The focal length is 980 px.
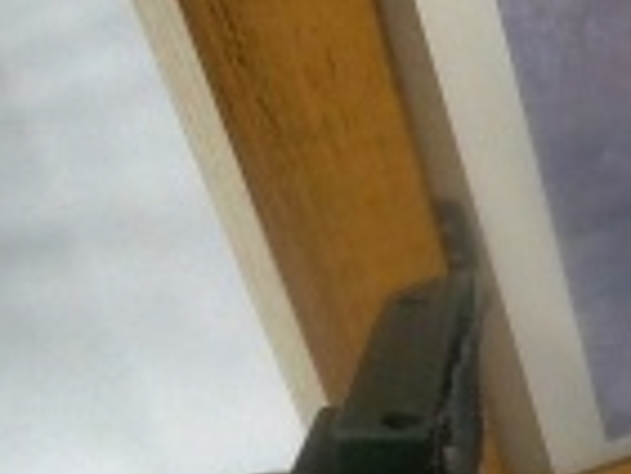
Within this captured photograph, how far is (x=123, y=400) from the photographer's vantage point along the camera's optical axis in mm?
241

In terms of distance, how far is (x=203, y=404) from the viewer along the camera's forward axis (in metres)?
0.234

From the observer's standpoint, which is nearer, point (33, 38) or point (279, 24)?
point (279, 24)

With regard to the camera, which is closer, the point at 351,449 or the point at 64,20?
the point at 351,449

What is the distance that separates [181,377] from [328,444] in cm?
16.3

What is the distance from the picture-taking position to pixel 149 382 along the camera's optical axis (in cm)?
24.2

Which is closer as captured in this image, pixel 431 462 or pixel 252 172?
pixel 431 462

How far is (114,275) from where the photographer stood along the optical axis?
0.877 ft

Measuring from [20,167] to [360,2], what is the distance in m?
0.198

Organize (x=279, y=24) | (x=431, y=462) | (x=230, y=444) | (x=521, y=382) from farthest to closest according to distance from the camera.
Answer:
1. (x=230, y=444)
2. (x=521, y=382)
3. (x=279, y=24)
4. (x=431, y=462)

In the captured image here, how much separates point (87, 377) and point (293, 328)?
0.137m

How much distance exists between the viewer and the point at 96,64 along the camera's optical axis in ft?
1.071

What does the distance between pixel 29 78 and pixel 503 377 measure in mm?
224

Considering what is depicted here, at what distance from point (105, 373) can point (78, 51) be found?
127 millimetres

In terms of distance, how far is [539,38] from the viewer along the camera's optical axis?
13.1cm

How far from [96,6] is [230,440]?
0.179 metres

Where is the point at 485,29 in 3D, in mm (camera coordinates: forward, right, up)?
(130, 23, 28)

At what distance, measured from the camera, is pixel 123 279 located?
266 mm

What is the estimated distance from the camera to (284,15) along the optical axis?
125 mm

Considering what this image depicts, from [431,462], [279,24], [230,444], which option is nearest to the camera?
[431,462]

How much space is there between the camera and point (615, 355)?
0.150 m

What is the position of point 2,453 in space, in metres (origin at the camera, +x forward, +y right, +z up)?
(0.240, -0.070, -0.051)

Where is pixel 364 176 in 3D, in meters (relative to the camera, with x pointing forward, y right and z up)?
(0.121, 0.006, 0.007)
